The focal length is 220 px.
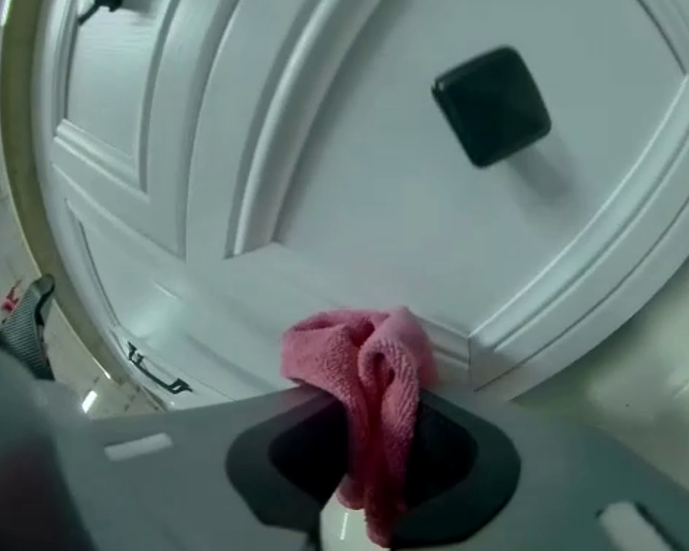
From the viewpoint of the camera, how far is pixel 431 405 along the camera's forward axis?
2.82 inches

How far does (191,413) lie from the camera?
58 mm

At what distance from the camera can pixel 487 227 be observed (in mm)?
88

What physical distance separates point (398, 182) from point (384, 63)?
0.05 meters

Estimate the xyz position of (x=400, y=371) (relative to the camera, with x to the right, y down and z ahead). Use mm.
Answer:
(22, 40, 85)

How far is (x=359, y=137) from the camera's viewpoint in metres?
0.08

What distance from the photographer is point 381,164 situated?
8.6 cm

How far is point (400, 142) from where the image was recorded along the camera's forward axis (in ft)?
0.26

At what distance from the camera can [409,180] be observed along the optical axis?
0.09m

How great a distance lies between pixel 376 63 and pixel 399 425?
0.470 feet

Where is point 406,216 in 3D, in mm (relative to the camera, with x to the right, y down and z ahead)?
(28, -27, 95)

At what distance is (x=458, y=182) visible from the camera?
0.08 meters

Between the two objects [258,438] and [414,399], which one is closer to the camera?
[258,438]

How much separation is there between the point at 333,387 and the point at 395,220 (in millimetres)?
78

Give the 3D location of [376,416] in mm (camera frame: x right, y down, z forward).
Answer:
(12, 62, 86)

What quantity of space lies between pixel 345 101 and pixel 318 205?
0.05 meters

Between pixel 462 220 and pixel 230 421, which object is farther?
pixel 462 220

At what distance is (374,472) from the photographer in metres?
0.08

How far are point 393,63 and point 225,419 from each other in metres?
0.14

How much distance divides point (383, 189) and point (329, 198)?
0.083 ft
